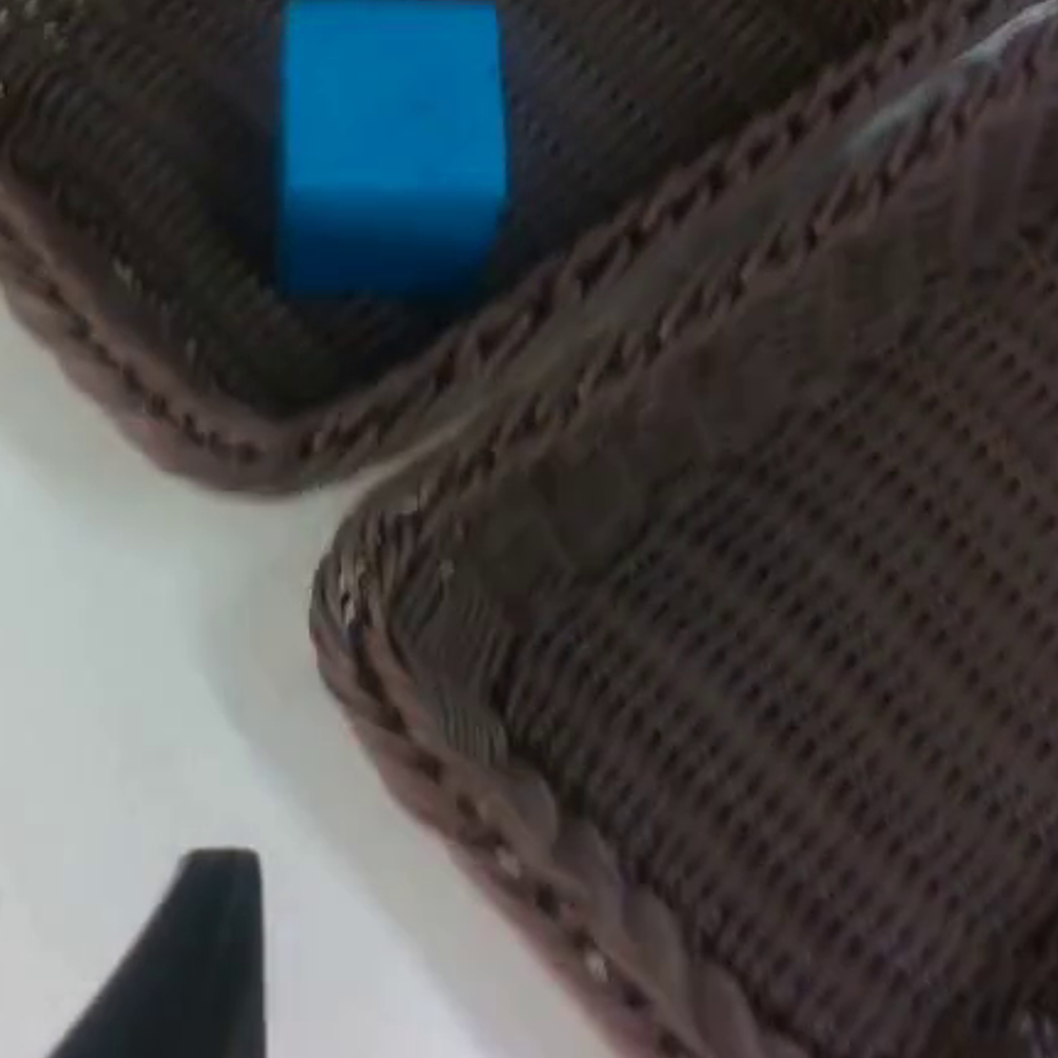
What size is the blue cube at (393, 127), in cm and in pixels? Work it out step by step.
Actual size ≈ 6.8 cm
Endpoints: (393, 1), (393, 295)
Size in pixels = 295 − 1 = 294 px
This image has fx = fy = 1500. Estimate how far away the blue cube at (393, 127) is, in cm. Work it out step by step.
Distance from the camera = focal length × actual size ÷ size in pixels = 1500 × 6.8 ÷ 294 = 34.7 cm
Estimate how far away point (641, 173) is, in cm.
39.6
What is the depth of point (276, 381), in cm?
37.1
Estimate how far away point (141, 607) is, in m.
0.364
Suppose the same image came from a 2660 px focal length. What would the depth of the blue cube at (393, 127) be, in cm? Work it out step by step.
Distance from the camera = focal length × actual size ÷ size in pixels = 2660 × 6.8 ÷ 294 = 61.5 cm
